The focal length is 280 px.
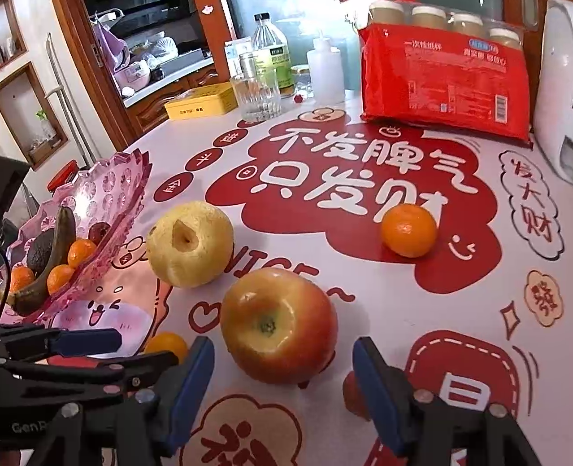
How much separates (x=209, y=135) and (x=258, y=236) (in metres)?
0.293

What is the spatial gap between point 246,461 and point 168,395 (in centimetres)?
9.7

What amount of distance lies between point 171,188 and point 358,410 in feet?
1.103

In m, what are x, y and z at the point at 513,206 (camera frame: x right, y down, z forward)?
(0.252, -0.040, 0.227)

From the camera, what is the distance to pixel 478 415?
0.192 feet

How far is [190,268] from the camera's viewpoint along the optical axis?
0.187m

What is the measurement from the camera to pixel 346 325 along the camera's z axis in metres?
0.176

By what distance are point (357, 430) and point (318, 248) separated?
14.5 centimetres

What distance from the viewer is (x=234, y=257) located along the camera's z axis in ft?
0.778

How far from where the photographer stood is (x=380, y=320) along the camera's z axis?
6.82 inches

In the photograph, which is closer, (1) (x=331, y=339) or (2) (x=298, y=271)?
(1) (x=331, y=339)

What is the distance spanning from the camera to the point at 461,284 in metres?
0.179

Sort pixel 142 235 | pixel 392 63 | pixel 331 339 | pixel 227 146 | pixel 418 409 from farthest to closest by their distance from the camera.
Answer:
1. pixel 227 146
2. pixel 392 63
3. pixel 142 235
4. pixel 331 339
5. pixel 418 409

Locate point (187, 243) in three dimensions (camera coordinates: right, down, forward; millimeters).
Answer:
(-74, 7, 197)

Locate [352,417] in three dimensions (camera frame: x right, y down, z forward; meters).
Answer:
(0.040, 0.107, 0.131)

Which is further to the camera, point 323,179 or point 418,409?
point 323,179

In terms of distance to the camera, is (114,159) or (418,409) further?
(114,159)

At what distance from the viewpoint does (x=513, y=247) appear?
0.192 m

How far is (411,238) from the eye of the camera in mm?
187

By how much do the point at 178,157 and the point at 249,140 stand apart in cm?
12.2

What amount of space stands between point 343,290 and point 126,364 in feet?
0.501

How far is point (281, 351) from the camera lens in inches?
4.88

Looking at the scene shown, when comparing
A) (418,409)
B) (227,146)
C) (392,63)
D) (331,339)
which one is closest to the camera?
(418,409)
